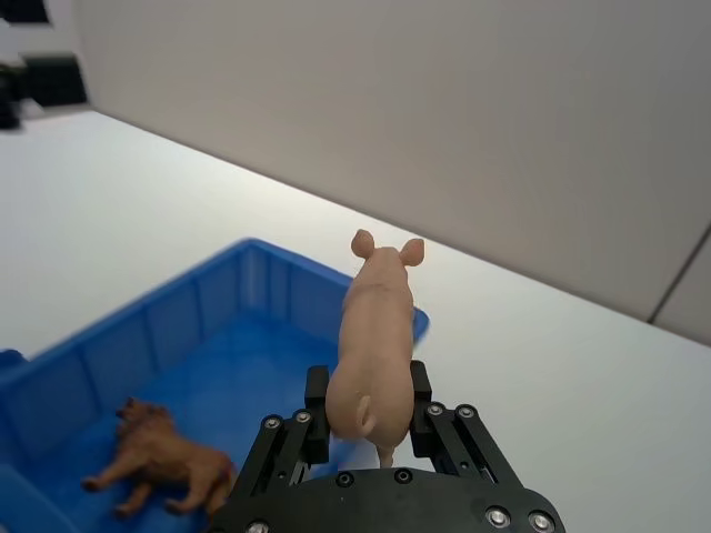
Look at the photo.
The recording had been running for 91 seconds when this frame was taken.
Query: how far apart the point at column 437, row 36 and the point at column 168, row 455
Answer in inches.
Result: Approximately 18.4 inches.
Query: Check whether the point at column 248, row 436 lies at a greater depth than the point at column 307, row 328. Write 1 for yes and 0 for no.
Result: 0
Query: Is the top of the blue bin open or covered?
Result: Open
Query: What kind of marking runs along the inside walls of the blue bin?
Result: Vertical ridges
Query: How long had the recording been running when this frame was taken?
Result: 91 seconds
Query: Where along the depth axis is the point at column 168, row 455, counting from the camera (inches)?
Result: Approximately 9.9 inches.
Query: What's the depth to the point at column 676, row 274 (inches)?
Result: Approximately 17.8 inches.
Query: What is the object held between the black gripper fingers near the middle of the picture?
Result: It is a pink toy pig.
